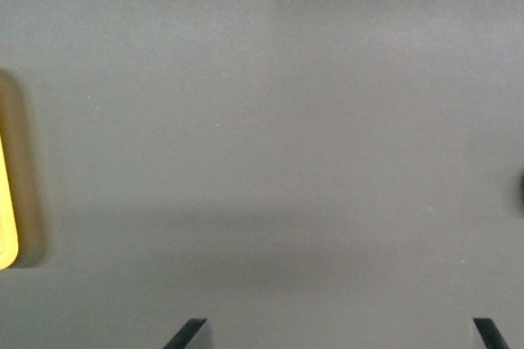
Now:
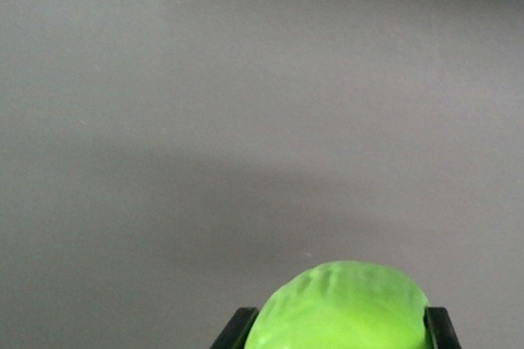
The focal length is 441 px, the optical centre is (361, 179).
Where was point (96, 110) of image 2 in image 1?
[229, 111]
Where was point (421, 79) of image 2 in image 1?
[510, 31]
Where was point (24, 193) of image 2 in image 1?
[174, 196]
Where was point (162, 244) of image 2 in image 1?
[300, 220]
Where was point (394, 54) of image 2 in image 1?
[483, 14]
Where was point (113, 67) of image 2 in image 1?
[239, 70]
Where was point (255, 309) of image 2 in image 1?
on the gripper
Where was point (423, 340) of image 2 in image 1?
moved
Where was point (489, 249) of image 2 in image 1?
out of view
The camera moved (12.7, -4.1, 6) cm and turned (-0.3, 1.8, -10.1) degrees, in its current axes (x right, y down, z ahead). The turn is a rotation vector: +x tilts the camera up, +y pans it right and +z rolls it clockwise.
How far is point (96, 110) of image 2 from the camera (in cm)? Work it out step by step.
Match in image 1: (229, 111)
Lens distortion: small
With the camera's turn undone = (229, 111) rotated by (0.3, -1.8, 10.1) degrees = (228, 84)
Parallax in x = 228 - 96 = 132 px
Pixels from centre = 228 - 361 = -133 px
Depth = (focal length × move right - pixels from centre × move ahead) / parallax = (441 × 12.7 - (-133) × 6) / 132 = (5600.7 - (-798)) / 132 = 6398.7 / 132 = 48.5 cm
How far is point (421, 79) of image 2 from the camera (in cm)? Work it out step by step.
Match in image 1: (510, 31)
Lens distortion: small
With the camera's turn undone = (510, 31) rotated by (0.3, -1.8, 10.1) degrees = (519, 57)
Parallax in x = 519 - 421 = 98 px
Pixels from centre = 519 - 361 = 158 px
Depth = (focal length × move right - pixels from centre × move ahead) / parallax = (441 × 12.7 - 158 × 6) / 98 = (5600.7 - 948) / 98 = 4652.7 / 98 = 47.5 cm
